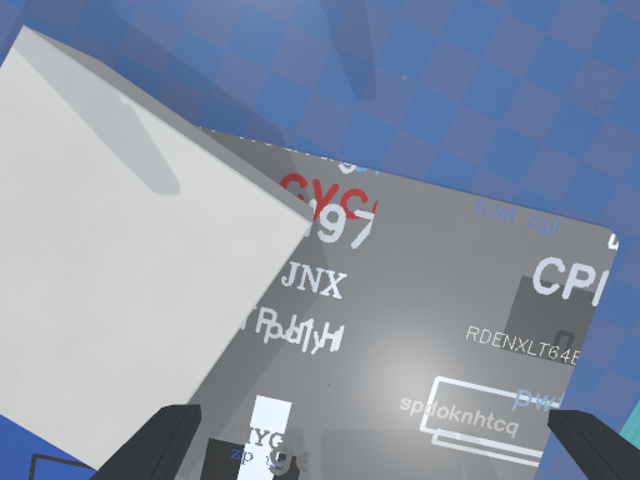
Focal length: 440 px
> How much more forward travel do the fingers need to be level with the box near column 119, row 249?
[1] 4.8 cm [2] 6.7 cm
[2] 6.7 cm
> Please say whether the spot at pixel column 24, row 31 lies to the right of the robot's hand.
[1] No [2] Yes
[1] No
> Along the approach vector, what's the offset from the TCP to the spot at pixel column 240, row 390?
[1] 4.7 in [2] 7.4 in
[1] 4.7 in
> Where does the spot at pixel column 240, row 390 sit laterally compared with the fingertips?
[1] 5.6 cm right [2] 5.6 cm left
[2] 5.6 cm left
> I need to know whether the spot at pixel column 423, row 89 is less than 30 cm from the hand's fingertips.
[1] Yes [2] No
[1] Yes
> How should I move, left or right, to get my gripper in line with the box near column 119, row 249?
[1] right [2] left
[2] left
